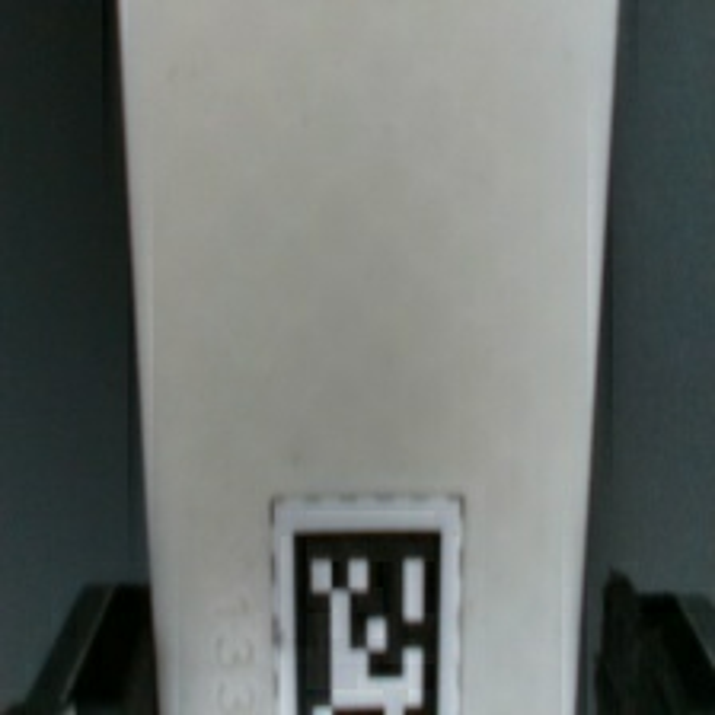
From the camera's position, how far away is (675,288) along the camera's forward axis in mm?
95

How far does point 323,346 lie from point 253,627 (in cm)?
2.4

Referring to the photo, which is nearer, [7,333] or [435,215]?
[435,215]

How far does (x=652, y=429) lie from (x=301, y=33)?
0.263ft

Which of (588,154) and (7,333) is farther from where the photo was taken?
(7,333)

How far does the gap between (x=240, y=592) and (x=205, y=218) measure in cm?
2.8

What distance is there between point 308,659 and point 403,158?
0.132 ft

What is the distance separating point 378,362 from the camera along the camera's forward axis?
6.6 centimetres

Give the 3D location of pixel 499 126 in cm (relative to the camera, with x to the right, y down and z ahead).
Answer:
(1.7, -1.6, 6.3)

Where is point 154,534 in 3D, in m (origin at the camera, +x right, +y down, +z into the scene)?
(-0.028, 0.014, 0.067)

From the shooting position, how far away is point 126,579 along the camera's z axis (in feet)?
0.330

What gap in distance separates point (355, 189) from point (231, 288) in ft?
0.057

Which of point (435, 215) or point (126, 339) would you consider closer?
point (435, 215)

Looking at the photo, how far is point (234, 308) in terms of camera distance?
64 mm

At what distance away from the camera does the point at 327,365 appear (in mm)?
65

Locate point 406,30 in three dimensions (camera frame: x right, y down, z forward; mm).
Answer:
(5, -22, 61)

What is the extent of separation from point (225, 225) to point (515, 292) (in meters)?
0.037

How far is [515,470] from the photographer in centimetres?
6.8

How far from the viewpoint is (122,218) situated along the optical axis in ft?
0.301

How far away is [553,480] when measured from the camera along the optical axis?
6.8 centimetres

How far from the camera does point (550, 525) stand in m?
0.068
